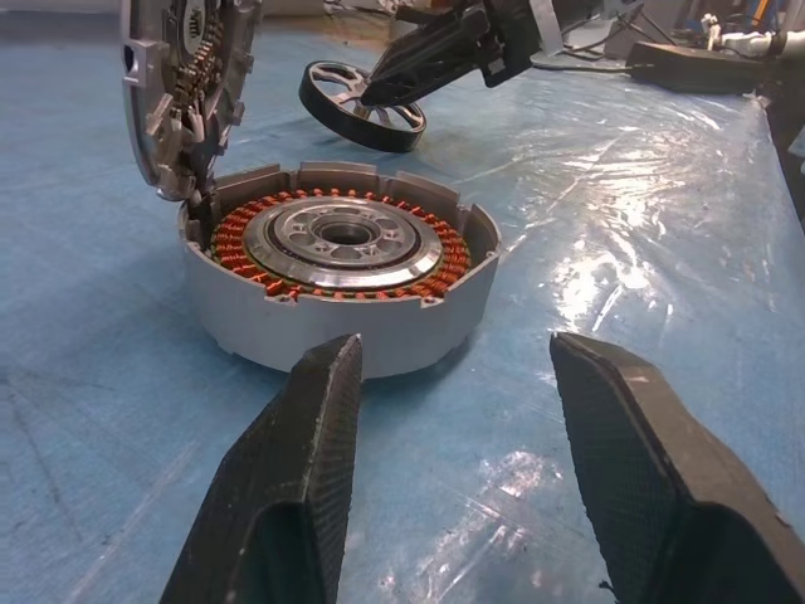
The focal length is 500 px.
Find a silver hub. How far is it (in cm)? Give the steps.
Pixel: (322, 242)
Edge pixels: (245, 242), (439, 242)
Size in pixels = 439 - 245 = 194 px
Actual size ≈ 5.9 cm
Distance = focal length * actual size / size in pixels = 500 * 5.9 / 194 = 15.2 cm
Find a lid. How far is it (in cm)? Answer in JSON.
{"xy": [189, 62], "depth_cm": 13.2}
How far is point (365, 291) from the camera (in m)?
0.132
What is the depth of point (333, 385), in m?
0.084
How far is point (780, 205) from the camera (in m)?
0.320
